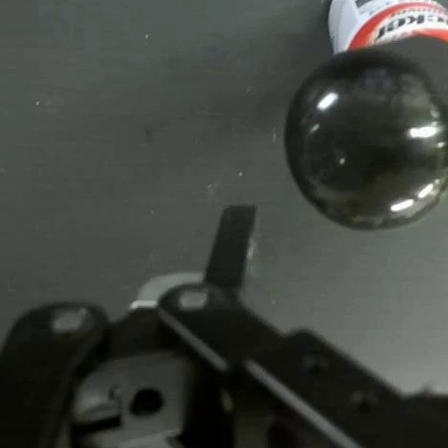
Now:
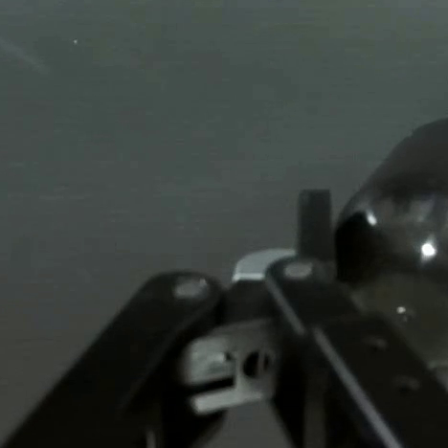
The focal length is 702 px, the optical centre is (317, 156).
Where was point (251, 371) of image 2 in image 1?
on the gripper
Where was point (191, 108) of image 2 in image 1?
out of view
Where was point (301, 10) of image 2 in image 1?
out of view
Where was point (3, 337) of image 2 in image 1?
out of view
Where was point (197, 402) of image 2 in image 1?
on the gripper
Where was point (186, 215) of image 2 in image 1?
out of view
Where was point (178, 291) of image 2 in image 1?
on the gripper
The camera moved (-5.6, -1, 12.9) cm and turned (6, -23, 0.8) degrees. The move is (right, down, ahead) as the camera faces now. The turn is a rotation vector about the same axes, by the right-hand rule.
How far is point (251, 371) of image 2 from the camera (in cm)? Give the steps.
Match in image 1: it moves with the camera, so can't triangulate
Depth by eye ≈ 11.8 cm
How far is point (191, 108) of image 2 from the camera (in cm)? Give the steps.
Match in image 1: out of view, so can't triangulate
Depth by eye ≈ 29.0 cm
